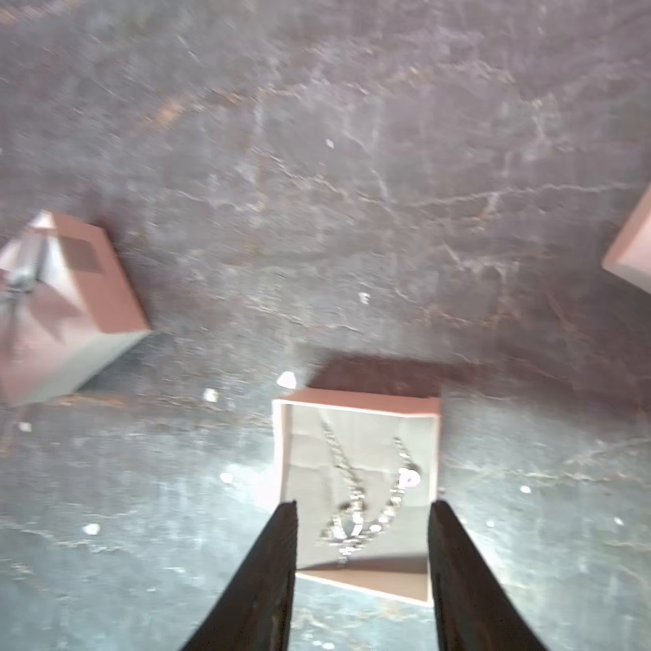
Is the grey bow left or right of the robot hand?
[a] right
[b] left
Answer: b
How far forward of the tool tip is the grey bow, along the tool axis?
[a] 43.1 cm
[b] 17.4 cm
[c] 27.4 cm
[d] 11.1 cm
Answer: d
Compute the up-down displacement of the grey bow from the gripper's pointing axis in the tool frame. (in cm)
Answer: 0.8 cm up
